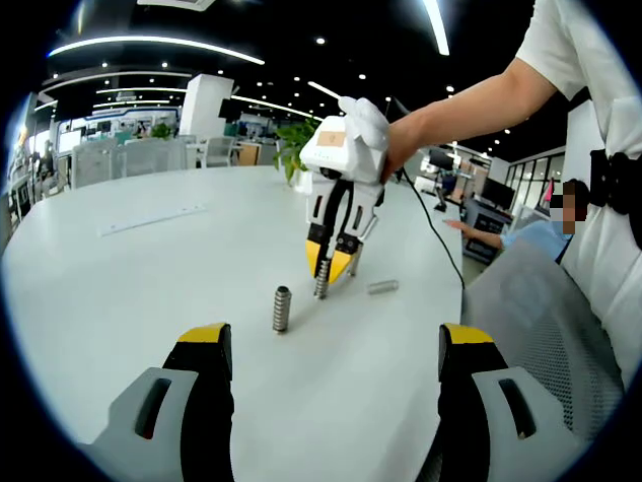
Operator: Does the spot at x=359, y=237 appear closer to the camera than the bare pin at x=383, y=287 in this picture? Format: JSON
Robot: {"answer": true}
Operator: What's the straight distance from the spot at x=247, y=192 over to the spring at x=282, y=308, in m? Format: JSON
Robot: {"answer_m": 0.561}
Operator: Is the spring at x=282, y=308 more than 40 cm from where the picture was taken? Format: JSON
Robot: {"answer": false}
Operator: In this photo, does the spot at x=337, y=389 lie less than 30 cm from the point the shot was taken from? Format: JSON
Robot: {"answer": true}
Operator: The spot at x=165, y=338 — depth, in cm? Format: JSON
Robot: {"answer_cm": 16.2}
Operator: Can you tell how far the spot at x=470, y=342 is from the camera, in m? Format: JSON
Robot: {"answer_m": 0.077}
